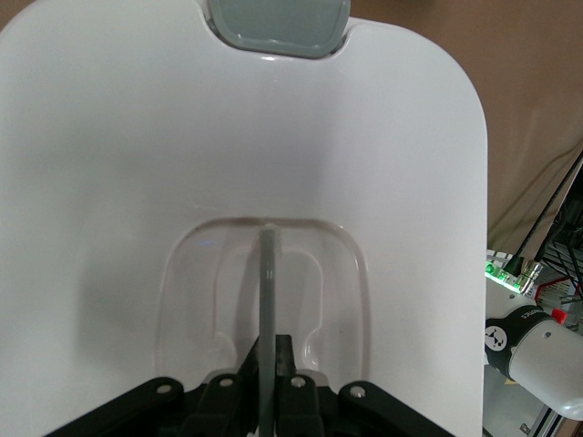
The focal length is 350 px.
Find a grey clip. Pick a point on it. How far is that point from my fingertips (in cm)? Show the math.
Where the fingertips would meet: pixel (272, 355), depth ≈ 16.4 cm
Grey clip: pixel (278, 14), depth ≈ 17.2 cm
Forward = object depth - fingertip depth = 17.2 - 16.4 = 0.8 cm
Right of the fingertips ≈ 0.2 cm
Down from the fingertips ≈ -16.5 cm
Distance = √(forward² + right² + down²) = √(0.8² + 0.2² + (-16.5)²) = 16.5 cm
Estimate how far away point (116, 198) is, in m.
0.177
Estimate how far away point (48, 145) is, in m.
0.165
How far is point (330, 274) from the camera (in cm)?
20.0
